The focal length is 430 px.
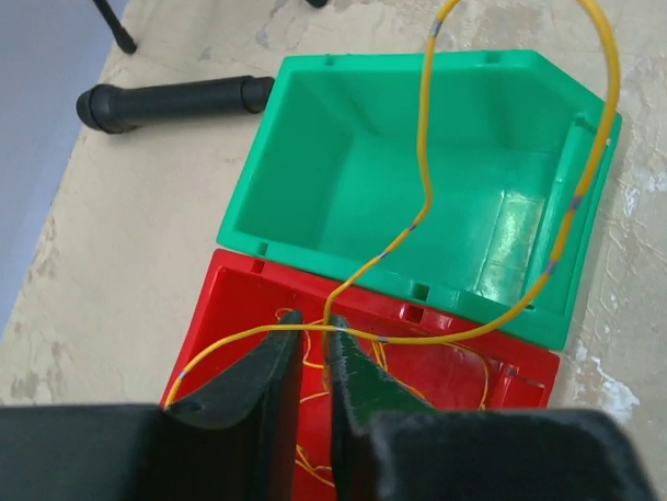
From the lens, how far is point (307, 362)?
278 millimetres

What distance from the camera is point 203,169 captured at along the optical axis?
0.383m

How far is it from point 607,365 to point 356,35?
0.942 feet

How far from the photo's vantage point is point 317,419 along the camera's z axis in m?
0.266

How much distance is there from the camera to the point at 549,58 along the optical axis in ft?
0.852

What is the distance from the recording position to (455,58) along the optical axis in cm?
20.1

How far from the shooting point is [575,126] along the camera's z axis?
0.653 feet

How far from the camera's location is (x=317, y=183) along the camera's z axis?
28.7 centimetres

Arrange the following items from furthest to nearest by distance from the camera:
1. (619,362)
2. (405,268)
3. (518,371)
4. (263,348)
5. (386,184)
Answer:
(386,184) → (405,268) → (619,362) → (518,371) → (263,348)

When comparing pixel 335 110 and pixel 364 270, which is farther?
pixel 335 110

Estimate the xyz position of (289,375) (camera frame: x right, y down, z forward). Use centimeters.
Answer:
(-1.1, 3.0, 10.3)

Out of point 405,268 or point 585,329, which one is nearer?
point 585,329

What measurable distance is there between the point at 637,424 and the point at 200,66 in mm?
443

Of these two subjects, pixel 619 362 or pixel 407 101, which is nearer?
pixel 619 362

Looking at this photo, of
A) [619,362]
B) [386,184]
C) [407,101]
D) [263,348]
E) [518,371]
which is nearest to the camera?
[263,348]

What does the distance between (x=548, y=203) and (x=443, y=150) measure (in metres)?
0.091

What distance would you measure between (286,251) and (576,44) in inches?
8.44

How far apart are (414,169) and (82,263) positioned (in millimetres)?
350

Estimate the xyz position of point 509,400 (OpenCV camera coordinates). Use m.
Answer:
(0.077, 0.065, 0.183)

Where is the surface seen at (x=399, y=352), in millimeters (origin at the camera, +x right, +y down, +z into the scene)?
(39, 61, 254)

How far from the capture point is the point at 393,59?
0.714ft

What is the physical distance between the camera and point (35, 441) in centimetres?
3.2

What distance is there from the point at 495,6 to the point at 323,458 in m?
0.315
